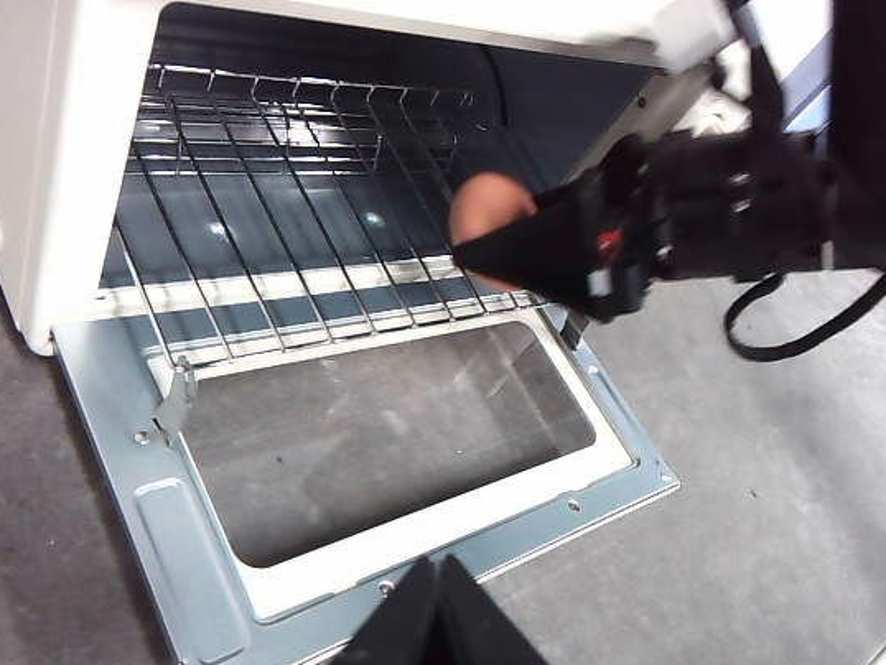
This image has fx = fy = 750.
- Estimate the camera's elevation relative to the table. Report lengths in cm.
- 31.5 centimetres
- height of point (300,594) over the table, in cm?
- 3.1 centimetres
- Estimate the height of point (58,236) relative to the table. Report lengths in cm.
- 9.9 centimetres
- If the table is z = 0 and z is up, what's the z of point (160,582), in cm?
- 3.2 centimetres
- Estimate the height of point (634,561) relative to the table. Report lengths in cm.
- 0.0 centimetres
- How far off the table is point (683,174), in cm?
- 19.2 centimetres
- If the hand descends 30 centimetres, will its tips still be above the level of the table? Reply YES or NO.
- NO
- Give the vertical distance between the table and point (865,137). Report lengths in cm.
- 24.7 centimetres
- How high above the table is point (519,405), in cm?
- 0.0 centimetres
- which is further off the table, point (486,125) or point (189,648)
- point (486,125)
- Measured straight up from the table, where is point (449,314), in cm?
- 4.2 centimetres
